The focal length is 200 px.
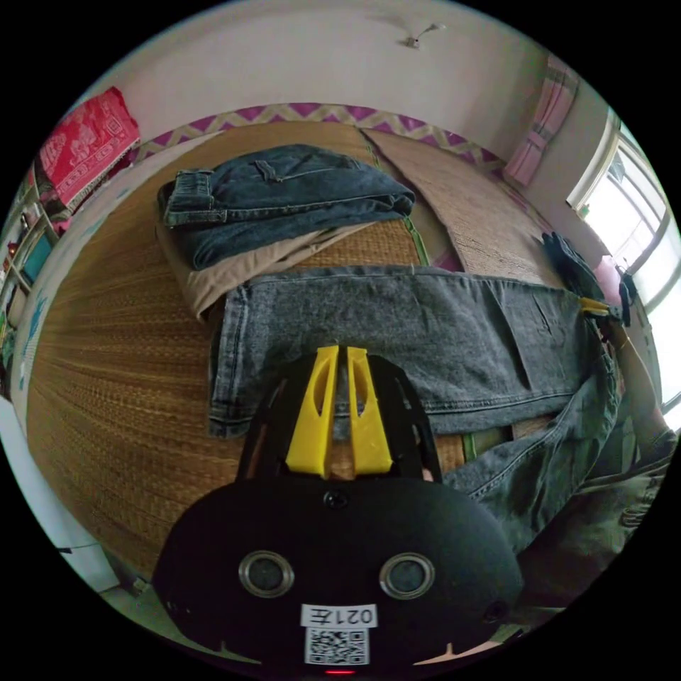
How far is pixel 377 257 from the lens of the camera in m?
0.26

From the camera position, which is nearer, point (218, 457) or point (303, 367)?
point (303, 367)

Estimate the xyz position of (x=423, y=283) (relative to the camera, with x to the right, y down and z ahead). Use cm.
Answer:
(9.6, -7.8, 22.6)

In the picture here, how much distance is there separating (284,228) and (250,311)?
10.9cm

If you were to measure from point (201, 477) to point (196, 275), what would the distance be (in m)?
0.19

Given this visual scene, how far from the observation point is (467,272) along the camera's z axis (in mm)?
300

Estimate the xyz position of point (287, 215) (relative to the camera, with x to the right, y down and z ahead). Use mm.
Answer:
(-69, -160, 206)

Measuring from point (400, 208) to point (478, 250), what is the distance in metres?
0.20

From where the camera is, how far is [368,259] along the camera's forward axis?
0.831ft

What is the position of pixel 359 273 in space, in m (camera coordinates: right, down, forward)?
(0.018, -0.087, 0.226)

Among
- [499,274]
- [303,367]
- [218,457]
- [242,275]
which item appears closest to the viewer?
[303,367]

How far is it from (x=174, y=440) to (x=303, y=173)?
360 mm

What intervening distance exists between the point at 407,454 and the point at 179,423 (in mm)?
196

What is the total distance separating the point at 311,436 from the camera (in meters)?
0.07

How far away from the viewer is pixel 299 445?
67mm

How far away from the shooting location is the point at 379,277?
224 millimetres

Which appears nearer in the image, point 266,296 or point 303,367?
point 303,367

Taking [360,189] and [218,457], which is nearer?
[218,457]

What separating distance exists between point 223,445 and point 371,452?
0.480 feet

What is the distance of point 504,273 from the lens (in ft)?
1.09

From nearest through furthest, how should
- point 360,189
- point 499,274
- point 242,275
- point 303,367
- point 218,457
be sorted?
point 303,367
point 218,457
point 242,275
point 360,189
point 499,274

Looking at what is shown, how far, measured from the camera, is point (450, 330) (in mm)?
210

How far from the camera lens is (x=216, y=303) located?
18.3 centimetres
